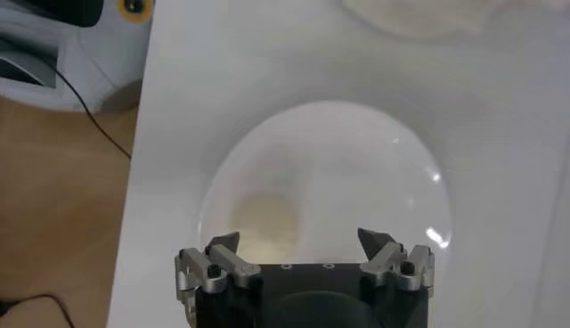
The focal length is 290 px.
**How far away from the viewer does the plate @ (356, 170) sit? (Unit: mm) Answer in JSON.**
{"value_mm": 366}

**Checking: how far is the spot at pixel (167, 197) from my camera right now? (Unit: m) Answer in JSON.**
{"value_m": 0.332}

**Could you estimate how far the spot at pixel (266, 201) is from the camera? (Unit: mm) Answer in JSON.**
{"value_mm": 347}

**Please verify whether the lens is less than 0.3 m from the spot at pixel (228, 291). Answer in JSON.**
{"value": true}

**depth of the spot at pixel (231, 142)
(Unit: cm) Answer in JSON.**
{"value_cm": 34.1}

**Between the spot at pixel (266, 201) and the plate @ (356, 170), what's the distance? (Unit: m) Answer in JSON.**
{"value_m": 0.118}

